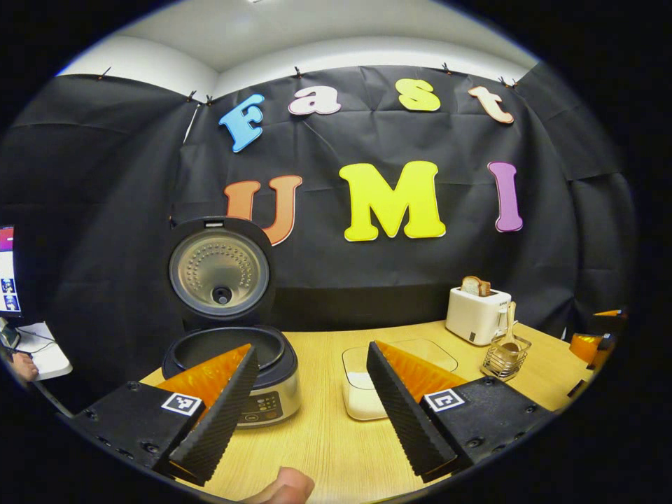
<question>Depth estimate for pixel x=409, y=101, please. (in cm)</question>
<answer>around 65.3 centimetres</answer>
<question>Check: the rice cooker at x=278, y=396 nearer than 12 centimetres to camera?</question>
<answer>no</answer>
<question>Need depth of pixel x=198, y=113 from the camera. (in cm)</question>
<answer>around 82.5 centimetres</answer>
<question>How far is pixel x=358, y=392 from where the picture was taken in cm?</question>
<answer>around 27.4 centimetres</answer>
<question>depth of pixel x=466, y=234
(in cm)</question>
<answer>around 65.3 centimetres</answer>
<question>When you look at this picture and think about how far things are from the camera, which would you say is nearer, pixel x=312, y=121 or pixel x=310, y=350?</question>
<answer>pixel x=310, y=350</answer>
